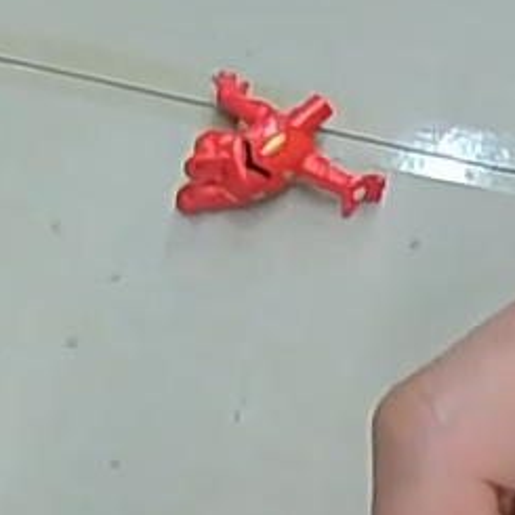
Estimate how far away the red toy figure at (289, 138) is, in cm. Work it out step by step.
Edge pixels: (176, 191), (385, 189)
Actual span ~ 5.2 cm
Apparent span = sqrt((385 - 176)**2 + (191 - 189)**2) = 209 px
Focal length ~ 1270 px
Depth = focal length * actual span / apparent span = 1270 * 5.2 / 209 = 31.6 cm
